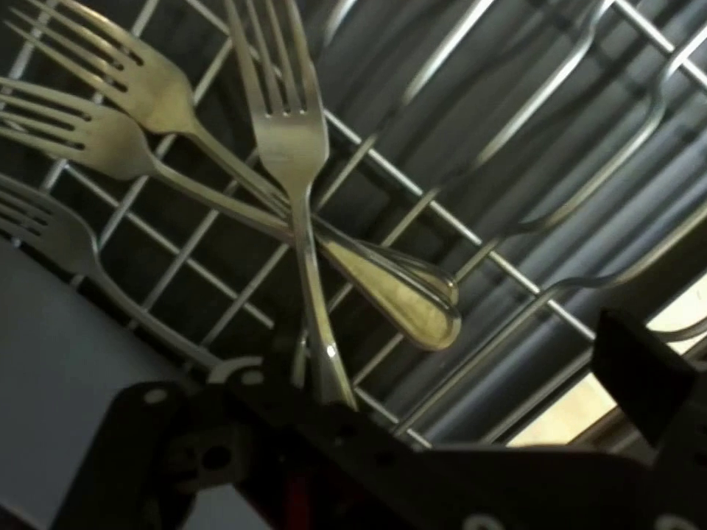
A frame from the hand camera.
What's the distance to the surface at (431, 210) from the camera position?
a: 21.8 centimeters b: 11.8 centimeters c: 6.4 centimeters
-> a
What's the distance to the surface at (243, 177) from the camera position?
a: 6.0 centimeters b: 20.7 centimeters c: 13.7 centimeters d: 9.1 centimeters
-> b
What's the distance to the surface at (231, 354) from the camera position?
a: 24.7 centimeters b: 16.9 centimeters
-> a
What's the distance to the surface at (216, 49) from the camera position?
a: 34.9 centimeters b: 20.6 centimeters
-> b
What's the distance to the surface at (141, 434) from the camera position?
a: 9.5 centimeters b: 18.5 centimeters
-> a
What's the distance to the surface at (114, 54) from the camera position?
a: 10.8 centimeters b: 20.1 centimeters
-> b
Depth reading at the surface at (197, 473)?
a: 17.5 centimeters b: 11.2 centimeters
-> b
